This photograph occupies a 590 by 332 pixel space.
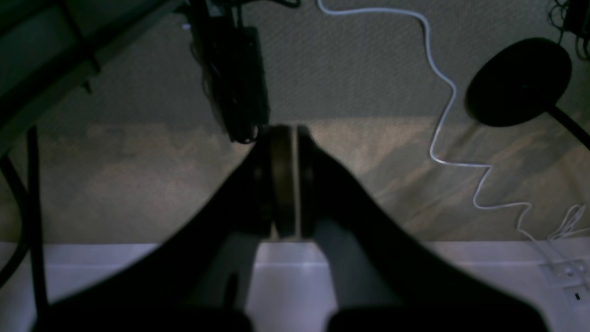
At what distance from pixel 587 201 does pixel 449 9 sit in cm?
95.5

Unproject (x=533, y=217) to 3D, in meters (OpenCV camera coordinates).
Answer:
(0.895, 0.193, 1.005)

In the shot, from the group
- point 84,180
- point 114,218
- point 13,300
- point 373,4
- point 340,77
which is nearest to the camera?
point 373,4

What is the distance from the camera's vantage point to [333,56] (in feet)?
1.953

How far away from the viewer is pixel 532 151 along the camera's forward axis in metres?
0.789

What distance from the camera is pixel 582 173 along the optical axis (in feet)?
2.826

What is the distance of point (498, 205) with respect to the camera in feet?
3.132

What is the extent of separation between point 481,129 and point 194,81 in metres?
0.757

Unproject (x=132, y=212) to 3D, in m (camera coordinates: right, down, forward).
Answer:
(-0.559, 0.162, 0.914)

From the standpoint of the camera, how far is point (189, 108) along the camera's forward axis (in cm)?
66.3

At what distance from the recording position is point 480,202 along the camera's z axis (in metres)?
0.940

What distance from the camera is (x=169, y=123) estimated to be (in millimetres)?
687

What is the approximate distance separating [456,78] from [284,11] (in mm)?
430

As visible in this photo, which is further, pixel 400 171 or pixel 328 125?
pixel 400 171

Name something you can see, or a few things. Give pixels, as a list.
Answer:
- thin white wire (444,115)

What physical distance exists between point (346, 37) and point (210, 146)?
44.7 cm

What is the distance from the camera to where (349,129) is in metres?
0.726

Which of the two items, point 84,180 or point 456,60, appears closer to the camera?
point 456,60
